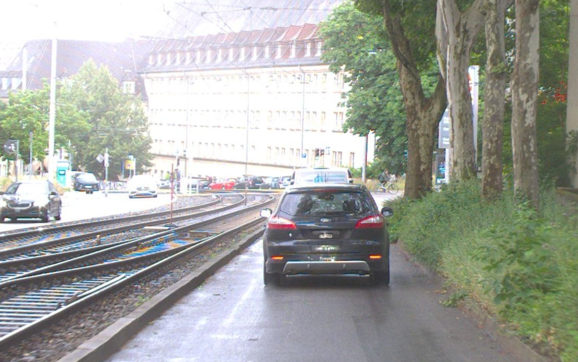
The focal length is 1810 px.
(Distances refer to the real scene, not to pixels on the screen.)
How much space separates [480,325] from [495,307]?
1.00 meters

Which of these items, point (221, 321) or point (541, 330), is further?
point (221, 321)

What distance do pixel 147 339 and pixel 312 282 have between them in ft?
30.0

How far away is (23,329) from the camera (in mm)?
18159

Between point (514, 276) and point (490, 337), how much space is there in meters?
0.95

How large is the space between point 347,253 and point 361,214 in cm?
56

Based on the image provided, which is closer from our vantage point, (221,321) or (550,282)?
(550,282)

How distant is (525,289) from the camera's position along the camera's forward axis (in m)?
17.4

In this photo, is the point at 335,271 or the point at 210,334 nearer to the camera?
the point at 210,334

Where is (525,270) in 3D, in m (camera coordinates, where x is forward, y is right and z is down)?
(17.34, 2.27, 0.85)

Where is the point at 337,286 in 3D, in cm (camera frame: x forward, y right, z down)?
(2488, 67, 144)

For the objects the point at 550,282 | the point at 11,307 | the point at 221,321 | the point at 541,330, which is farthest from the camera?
the point at 11,307

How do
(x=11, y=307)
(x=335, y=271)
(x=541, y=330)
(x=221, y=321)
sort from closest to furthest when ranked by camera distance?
(x=541, y=330) < (x=221, y=321) < (x=11, y=307) < (x=335, y=271)

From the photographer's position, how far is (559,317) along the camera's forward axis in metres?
15.0

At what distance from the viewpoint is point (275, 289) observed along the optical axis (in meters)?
24.6

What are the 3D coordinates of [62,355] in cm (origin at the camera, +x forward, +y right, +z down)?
(1440, -179, 137)

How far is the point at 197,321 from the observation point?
18.5 metres

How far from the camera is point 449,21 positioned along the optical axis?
1849 inches

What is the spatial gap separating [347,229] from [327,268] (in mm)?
1031

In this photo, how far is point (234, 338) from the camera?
1663 cm

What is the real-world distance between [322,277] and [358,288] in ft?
8.20

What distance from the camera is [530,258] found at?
17706 millimetres

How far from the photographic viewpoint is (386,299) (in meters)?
22.2
